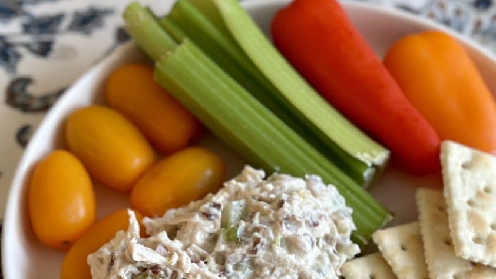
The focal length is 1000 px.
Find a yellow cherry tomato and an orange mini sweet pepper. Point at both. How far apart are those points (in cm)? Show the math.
Yellow cherry tomato: pixel (60, 200), depth ≈ 32.9 cm
Orange mini sweet pepper: pixel (447, 89), depth ≈ 35.8 cm
Difference in the image plane ≈ 13.7 cm
Depth difference = 35.8 - 32.9 = 2.9 cm
Total distance = √(difference in the image plane² + depth difference²) = √(13.7² + 2.9²) = 14.0 cm
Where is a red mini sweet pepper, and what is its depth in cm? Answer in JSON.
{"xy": [353, 79], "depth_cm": 36.0}
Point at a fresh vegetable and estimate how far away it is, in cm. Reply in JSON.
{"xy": [256, 129], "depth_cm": 34.9}
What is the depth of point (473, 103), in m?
0.355
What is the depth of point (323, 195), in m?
0.328
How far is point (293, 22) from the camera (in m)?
0.365
